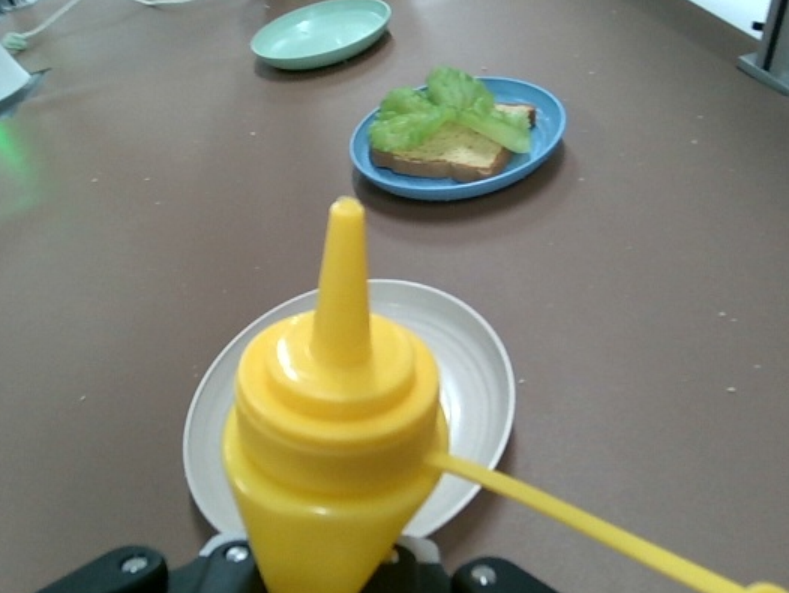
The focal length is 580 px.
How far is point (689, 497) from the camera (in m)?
0.29
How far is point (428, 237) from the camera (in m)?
0.48
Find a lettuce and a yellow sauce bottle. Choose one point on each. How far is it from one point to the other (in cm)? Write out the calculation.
Lettuce: at (411, 113), depth ~ 55.5 cm
Yellow sauce bottle: at (335, 424), depth ~ 9.6 cm
Offset in the image plane ~ 20.5 cm
Depth offset = 55.5 - 9.6 = 45.9 cm
Distance = sqrt(offset in the image plane**2 + depth offset**2) = sqrt(20.5**2 + 45.9**2) = 50.3 cm
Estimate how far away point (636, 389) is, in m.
0.34
